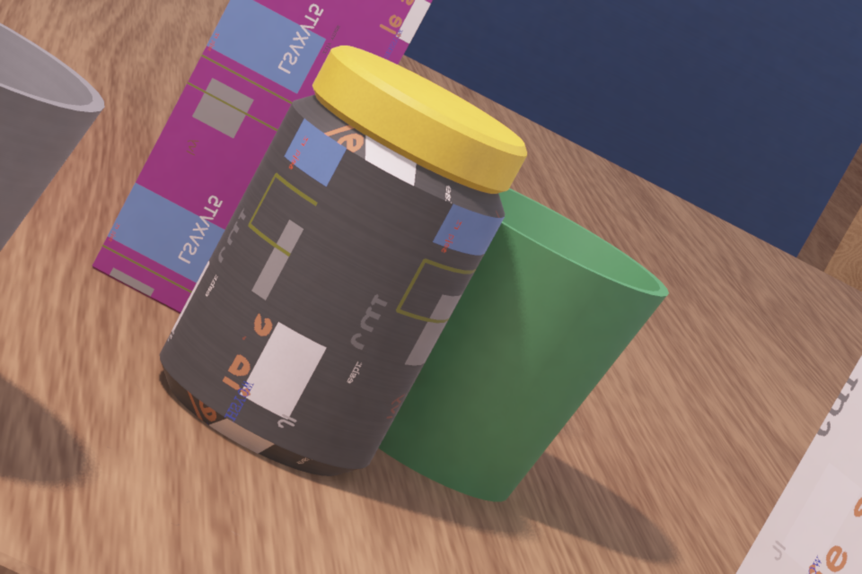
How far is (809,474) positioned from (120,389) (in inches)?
7.37

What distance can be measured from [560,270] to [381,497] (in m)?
0.086

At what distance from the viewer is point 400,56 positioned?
879 millimetres

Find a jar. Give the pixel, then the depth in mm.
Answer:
[341,265], 775 mm

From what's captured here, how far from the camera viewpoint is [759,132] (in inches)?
141.61

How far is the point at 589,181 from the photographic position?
1.737 meters

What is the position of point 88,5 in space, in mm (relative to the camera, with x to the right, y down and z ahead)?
(-164, -135, 1384)

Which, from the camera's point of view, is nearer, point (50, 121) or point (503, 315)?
point (50, 121)

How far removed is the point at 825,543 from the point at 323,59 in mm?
226

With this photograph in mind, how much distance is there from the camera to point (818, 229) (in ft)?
10.133

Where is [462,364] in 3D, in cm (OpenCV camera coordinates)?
(0.9, 2.3, 85.0)

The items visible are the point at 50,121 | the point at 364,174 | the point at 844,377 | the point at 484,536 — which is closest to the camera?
the point at 50,121

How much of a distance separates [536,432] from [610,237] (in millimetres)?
696

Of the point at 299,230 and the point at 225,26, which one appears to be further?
the point at 225,26

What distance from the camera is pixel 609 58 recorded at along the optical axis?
3.487m

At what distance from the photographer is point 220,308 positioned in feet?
2.586

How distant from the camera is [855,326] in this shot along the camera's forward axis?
68.39 inches

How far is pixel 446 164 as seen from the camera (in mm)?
774
